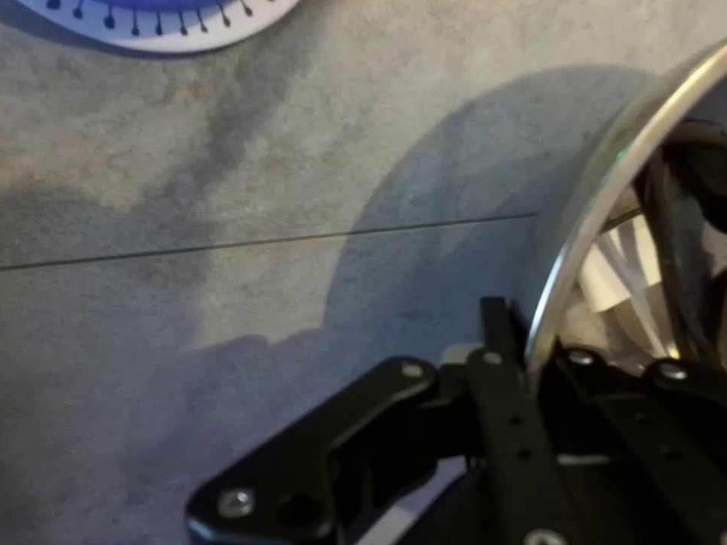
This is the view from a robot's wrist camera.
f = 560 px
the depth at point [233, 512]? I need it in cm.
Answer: 8.5 centimeters
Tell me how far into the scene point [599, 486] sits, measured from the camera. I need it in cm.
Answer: 8.8 centimeters
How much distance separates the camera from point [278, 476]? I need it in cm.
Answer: 9.1 centimeters
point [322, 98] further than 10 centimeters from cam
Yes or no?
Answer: yes
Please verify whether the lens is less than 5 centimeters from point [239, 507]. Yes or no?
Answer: no
